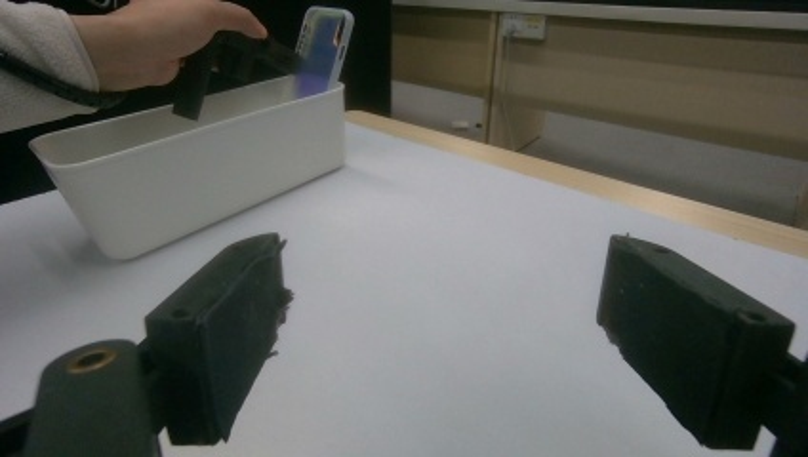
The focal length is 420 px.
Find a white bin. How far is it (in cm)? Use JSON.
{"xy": [191, 162], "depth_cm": 35.1}
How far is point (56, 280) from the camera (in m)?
0.328
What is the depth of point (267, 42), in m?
0.418
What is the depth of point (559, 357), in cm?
25.8
